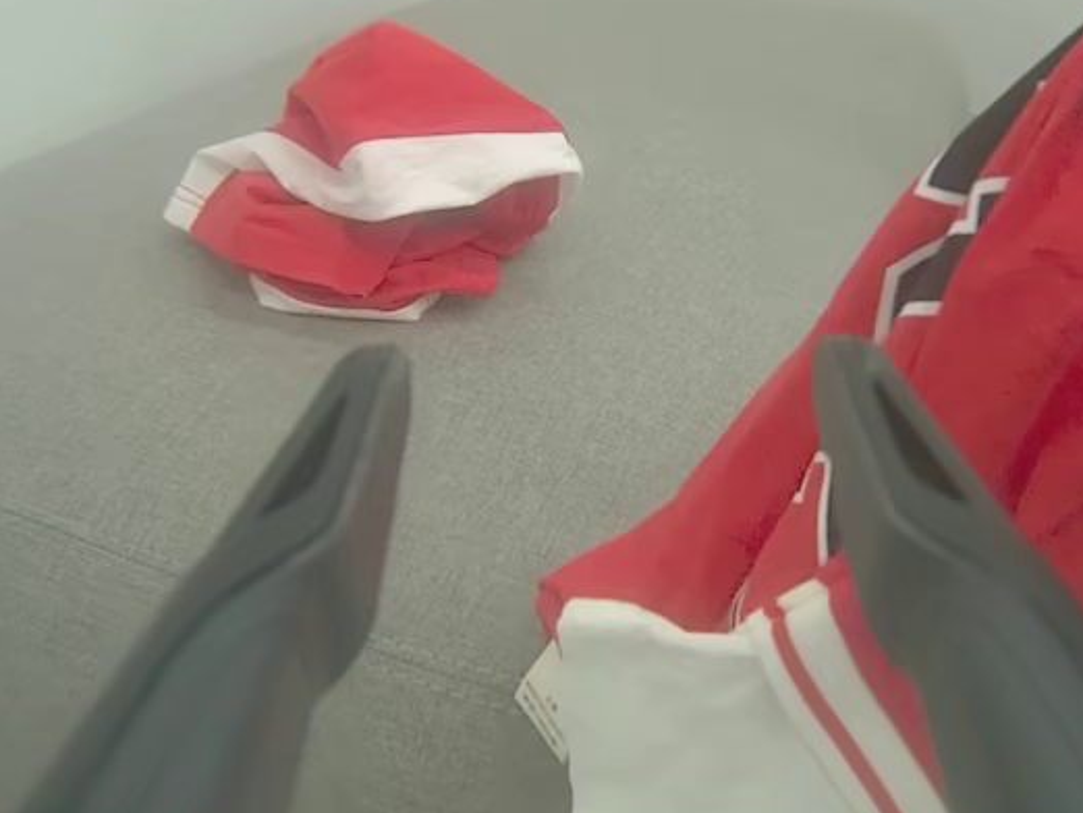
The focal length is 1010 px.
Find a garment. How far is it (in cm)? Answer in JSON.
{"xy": [374, 202], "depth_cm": 39.7}
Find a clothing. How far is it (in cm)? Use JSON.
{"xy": [1075, 278], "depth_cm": 16.6}
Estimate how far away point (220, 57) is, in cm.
89.4
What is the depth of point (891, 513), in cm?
8.4
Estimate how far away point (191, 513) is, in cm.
35.7
